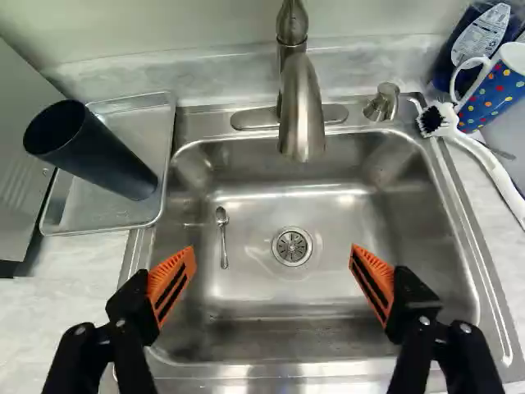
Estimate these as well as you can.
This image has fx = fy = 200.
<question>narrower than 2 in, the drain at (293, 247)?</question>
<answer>Nope.</answer>
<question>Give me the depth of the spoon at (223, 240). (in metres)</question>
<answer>About 0.557 m.</answer>
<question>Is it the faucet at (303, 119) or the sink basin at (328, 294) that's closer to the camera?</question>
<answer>The faucet.</answer>
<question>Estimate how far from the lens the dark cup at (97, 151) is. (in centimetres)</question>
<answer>About 25.8 cm.</answer>
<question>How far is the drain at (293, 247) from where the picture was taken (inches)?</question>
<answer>About 21.3 in.</answer>
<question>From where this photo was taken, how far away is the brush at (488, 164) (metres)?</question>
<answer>About 0.376 m.</answer>
